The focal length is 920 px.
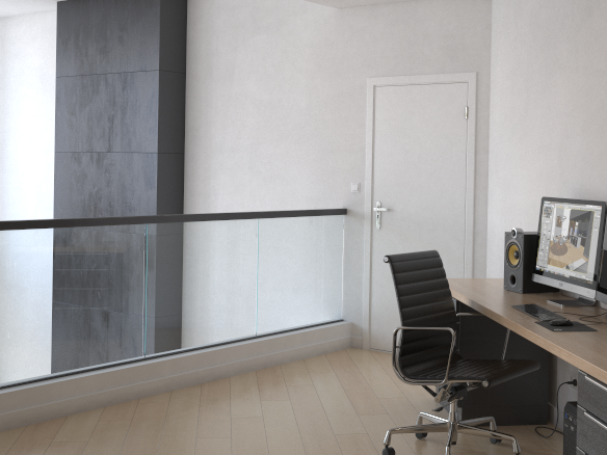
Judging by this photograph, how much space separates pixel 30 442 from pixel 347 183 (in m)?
3.34

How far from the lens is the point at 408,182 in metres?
6.95

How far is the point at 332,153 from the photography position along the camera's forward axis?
742cm

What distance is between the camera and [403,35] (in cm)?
693

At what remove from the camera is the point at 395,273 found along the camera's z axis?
14.8ft

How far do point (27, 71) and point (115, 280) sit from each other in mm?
5139

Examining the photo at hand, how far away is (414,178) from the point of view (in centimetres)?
692

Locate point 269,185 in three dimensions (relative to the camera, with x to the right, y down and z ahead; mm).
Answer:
(-283, -360, 7866)

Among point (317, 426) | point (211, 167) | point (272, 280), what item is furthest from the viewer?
point (211, 167)

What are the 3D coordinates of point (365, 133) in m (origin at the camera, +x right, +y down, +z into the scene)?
(0.49, -0.74, 7.20)

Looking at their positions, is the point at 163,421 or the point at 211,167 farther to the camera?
the point at 211,167

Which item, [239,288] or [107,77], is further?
[107,77]

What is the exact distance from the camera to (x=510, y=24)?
6.00 m

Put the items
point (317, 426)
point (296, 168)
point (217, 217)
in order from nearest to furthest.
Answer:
point (317, 426) < point (217, 217) < point (296, 168)

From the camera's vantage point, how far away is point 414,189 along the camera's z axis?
22.7 feet

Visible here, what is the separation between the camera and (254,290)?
6601 millimetres

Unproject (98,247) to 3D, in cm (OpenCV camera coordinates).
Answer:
(-120, 12, 555)

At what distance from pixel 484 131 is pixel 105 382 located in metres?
3.08

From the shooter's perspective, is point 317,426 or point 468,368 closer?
point 468,368

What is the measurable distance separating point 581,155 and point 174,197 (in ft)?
14.8

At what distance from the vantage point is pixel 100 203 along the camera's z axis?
8.81 meters

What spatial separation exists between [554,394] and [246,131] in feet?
12.6

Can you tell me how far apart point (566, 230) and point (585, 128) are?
1.86ft
